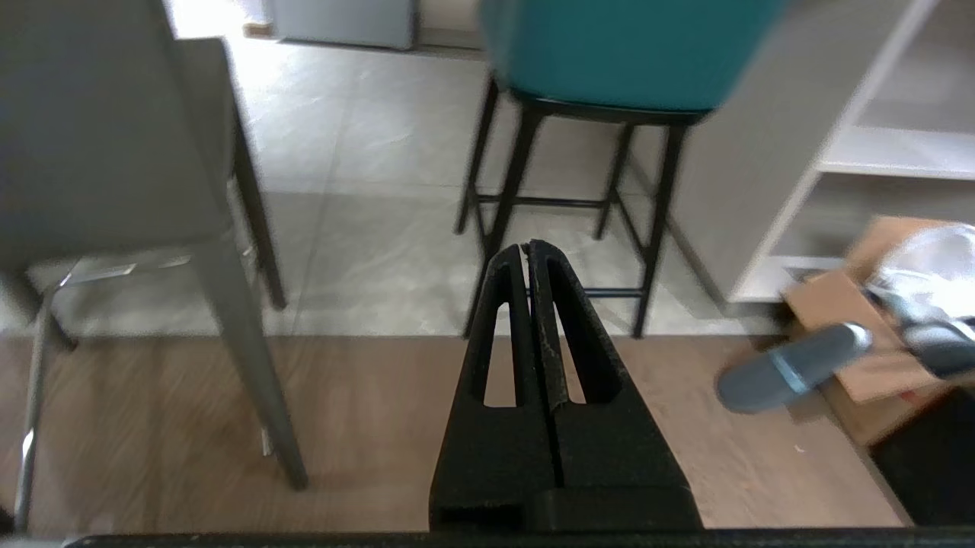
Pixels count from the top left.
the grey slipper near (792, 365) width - 10 centimeters.
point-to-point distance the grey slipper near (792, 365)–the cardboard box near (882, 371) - 14 centimeters.
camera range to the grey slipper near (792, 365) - 96 centimeters.
